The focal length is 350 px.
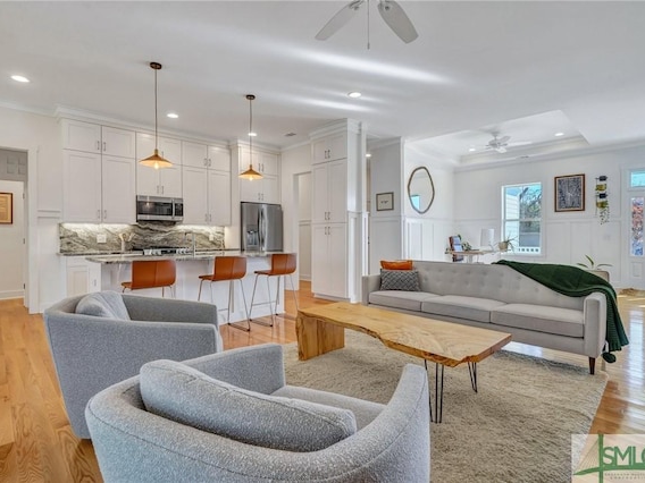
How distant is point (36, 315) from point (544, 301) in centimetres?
622

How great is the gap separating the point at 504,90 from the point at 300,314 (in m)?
3.72

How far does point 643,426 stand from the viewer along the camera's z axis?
1977mm

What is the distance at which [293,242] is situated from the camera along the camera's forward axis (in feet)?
22.8

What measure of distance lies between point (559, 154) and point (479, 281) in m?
5.30

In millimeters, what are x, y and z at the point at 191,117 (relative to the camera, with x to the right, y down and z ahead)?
(-1992, -1889, 5279)

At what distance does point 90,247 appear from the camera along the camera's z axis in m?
5.33

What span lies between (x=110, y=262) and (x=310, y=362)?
82.8 inches

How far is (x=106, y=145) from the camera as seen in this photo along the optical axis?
524 cm

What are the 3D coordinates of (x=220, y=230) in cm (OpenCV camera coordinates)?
(-199, -21, 682)

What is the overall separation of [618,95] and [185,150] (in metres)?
6.44

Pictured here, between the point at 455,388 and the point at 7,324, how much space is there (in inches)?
205

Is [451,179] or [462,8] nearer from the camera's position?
[462,8]

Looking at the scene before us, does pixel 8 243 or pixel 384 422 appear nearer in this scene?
pixel 384 422

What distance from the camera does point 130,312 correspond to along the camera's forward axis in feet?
7.65

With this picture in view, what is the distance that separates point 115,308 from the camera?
81.8 inches

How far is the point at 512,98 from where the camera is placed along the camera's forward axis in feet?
14.9

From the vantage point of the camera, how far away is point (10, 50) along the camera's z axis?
3.35 metres

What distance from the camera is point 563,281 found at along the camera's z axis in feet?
10.4

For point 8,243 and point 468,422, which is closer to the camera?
point 468,422

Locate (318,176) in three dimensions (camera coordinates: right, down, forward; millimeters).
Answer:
(-67, -1122, 5954)

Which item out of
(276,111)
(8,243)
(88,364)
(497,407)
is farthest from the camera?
(8,243)

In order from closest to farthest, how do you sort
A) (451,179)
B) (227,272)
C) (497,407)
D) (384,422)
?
(384,422) → (497,407) → (227,272) → (451,179)
